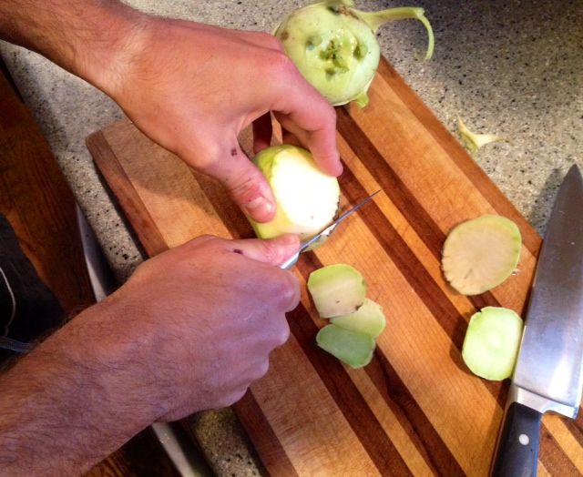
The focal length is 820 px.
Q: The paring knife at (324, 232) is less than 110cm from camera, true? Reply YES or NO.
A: YES
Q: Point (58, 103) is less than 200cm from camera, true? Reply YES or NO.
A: YES
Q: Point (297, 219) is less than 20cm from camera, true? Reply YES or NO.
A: NO
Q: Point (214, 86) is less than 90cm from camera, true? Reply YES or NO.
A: YES
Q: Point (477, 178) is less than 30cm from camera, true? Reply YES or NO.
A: NO
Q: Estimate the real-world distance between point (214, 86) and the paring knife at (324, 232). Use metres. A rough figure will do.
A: Measured point to point, point (214, 86) and the paring knife at (324, 232) are 0.13m apart.
